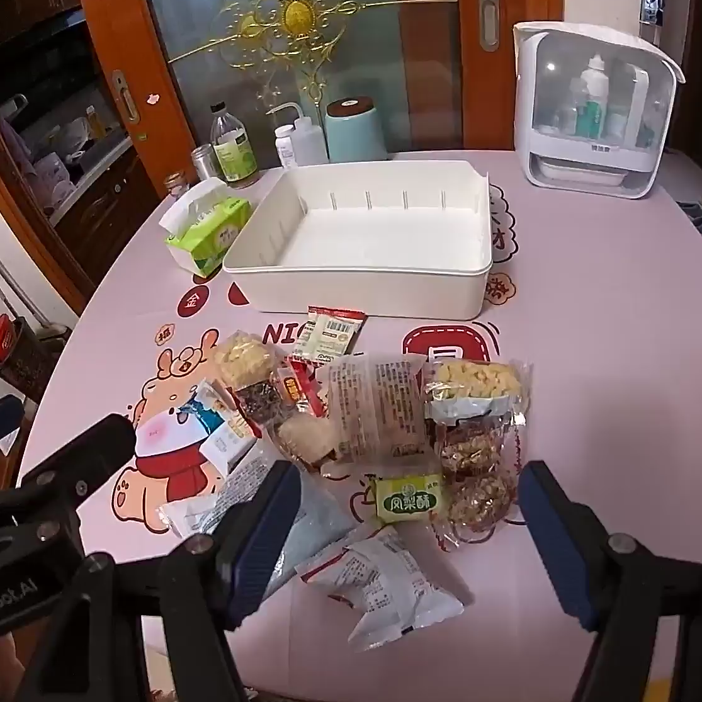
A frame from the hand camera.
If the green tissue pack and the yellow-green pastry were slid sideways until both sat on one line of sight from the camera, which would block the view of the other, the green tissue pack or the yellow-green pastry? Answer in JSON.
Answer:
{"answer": "the yellow-green pastry"}
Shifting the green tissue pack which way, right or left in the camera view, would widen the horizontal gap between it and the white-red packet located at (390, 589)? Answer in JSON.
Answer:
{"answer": "left"}
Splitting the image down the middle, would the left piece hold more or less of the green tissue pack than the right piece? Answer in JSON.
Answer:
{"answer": "more"}
